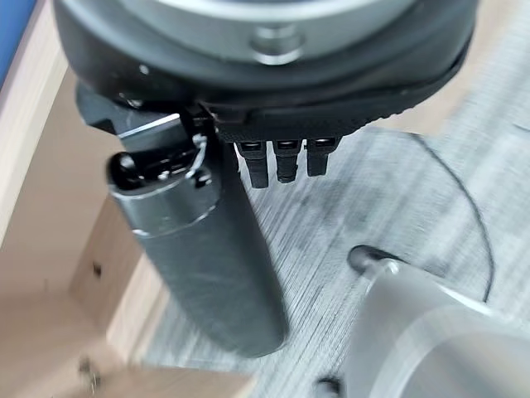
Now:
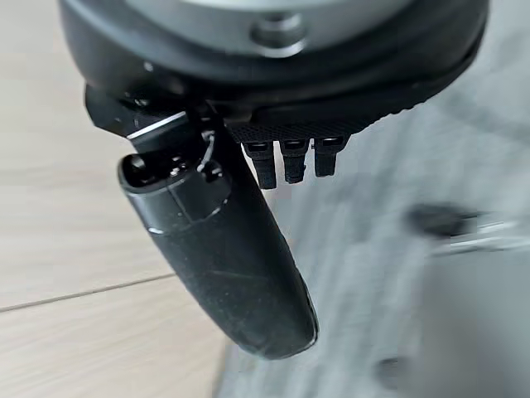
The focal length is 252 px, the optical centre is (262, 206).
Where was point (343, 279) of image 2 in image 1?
hidden
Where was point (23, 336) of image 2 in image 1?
out of view
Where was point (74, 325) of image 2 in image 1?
out of view
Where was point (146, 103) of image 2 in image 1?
on the gripper
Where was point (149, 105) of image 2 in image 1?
on the gripper
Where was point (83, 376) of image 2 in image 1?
out of view
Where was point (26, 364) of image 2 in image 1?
out of view
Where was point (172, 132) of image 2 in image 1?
on the gripper
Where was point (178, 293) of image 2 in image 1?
hidden
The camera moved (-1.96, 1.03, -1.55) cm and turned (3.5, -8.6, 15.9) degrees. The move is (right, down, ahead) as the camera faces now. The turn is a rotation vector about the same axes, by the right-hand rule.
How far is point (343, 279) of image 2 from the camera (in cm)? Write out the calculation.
Match in image 1: hidden, so can't triangulate
Depth ≈ 62.4 cm
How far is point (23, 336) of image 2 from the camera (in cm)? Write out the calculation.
Match in image 1: out of view, so can't triangulate
Depth ≈ 33.1 cm
